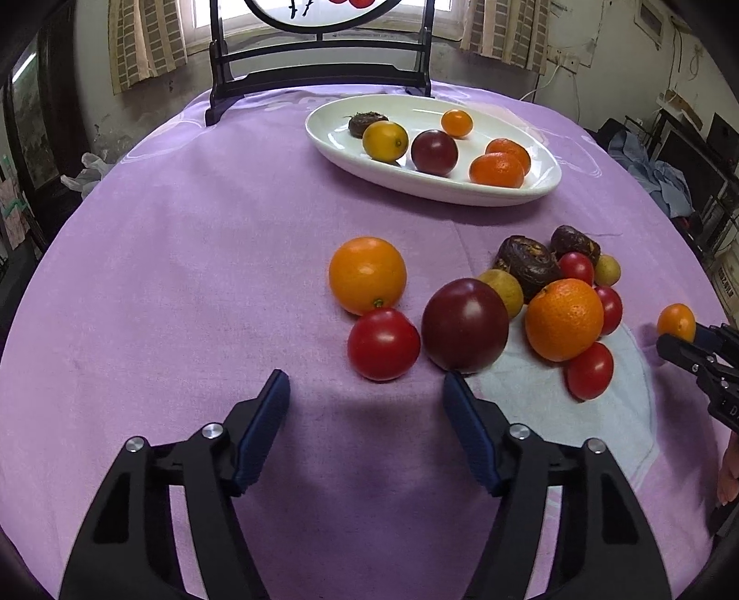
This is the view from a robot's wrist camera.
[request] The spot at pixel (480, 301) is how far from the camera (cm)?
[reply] 10.9 cm
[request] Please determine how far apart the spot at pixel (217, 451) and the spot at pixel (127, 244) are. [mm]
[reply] 197 mm
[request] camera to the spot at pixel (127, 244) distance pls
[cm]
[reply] 16.1 cm
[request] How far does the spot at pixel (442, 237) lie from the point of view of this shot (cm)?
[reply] 18.0 cm
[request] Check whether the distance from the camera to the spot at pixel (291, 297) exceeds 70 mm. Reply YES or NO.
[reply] YES
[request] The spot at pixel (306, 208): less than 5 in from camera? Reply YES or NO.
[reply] NO
